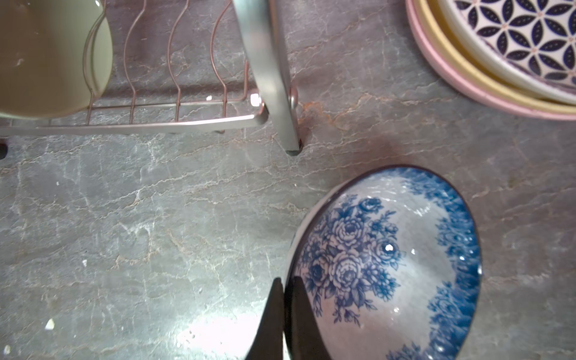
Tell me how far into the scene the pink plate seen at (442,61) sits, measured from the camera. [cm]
14.0 cm
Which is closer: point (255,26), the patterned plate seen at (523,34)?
Point (255,26)
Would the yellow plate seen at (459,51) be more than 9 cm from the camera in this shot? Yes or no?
Yes
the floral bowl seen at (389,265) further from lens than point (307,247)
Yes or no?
Yes
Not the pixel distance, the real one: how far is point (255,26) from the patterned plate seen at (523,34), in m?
0.208 m
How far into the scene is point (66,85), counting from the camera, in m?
0.146 m
